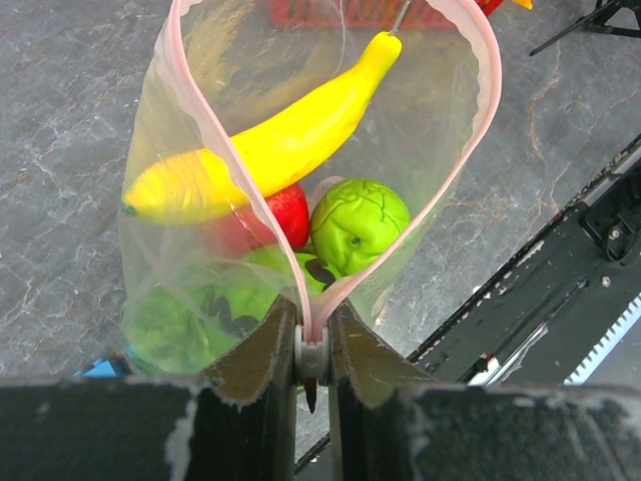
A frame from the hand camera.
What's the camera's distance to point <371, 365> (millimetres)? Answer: About 84mm
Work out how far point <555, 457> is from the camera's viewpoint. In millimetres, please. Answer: About 30mm
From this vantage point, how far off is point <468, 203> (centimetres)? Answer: About 46.0cm
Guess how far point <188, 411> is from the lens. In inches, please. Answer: About 1.3in
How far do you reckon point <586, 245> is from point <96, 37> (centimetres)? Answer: About 55.9cm
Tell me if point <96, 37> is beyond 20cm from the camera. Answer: Yes
